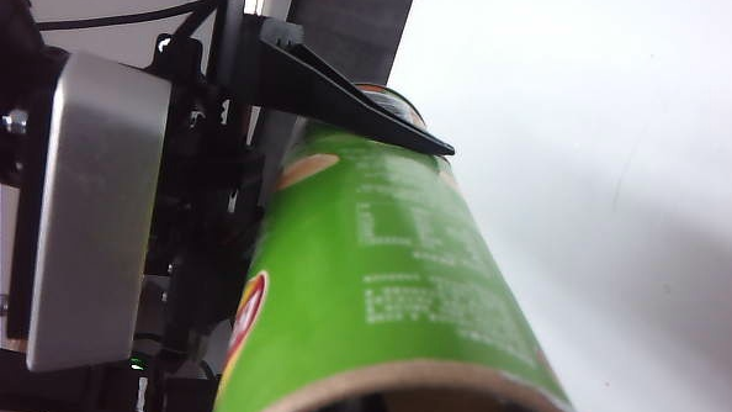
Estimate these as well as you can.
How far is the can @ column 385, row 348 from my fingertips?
Around 0.011 metres to the can @ column 385, row 348.

